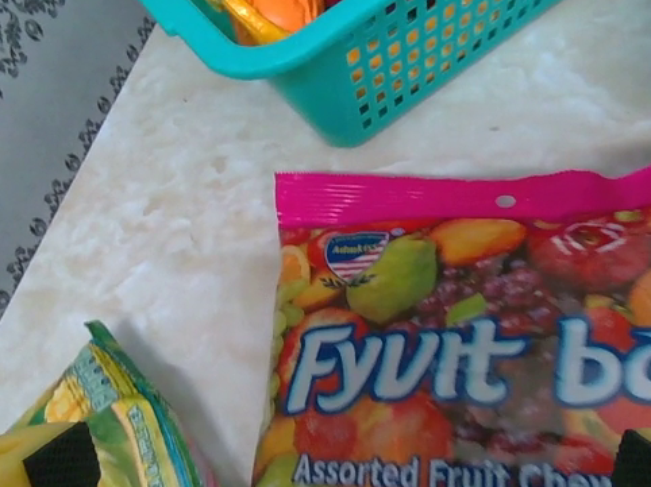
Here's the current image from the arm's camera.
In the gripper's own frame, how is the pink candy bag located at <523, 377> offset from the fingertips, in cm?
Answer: 5.4 right, 3.7 down, 6.7 forward
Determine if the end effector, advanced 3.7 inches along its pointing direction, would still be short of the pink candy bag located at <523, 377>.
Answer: No
